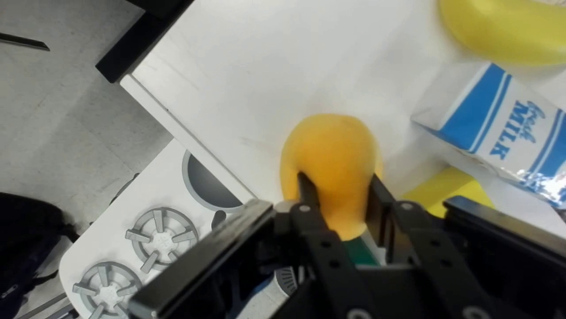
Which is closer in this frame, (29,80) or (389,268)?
(389,268)

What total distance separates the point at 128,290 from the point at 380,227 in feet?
2.236

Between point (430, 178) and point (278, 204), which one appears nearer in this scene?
point (278, 204)

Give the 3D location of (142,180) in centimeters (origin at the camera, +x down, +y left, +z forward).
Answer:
(3.8, 26.9, 62.2)

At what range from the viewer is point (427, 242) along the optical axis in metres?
0.102

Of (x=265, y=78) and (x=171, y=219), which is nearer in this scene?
(x=265, y=78)

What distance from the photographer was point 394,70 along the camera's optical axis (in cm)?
19.3

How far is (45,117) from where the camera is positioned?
1090 millimetres

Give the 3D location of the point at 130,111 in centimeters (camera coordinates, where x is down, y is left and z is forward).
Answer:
(-15.8, 50.0, 106.5)

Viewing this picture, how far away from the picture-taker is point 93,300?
0.681 m

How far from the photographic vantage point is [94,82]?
3.444ft

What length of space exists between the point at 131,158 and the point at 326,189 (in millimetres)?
1088

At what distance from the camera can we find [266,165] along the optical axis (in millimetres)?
211

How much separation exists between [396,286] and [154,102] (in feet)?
0.578

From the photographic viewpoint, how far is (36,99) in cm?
108.0

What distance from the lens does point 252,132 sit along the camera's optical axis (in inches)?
8.14

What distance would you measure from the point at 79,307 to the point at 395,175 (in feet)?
2.485

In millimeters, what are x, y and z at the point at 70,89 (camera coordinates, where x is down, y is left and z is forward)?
(-232, 694, 1061)

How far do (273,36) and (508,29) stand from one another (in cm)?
12.3

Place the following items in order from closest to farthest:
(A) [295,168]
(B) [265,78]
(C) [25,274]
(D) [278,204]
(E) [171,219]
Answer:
(D) [278,204]
(A) [295,168]
(B) [265,78]
(E) [171,219]
(C) [25,274]

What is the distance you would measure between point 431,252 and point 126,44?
3.618 feet

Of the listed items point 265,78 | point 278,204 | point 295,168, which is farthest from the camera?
point 265,78

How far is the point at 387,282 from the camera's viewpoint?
9.1 centimetres
